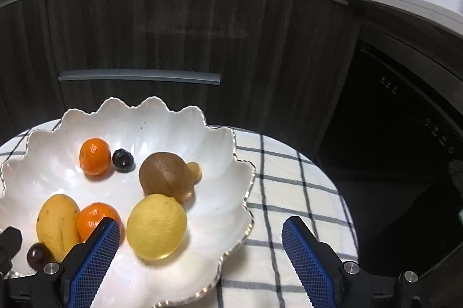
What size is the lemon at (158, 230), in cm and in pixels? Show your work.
Real size: about 5.4 cm
Edge pixels: (137, 203), (175, 250)
Size in the image = sqrt((175 - 137)^2 + (250 - 203)^2) = 60 px
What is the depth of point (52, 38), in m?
0.63
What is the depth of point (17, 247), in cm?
10.7
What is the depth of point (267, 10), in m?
0.56
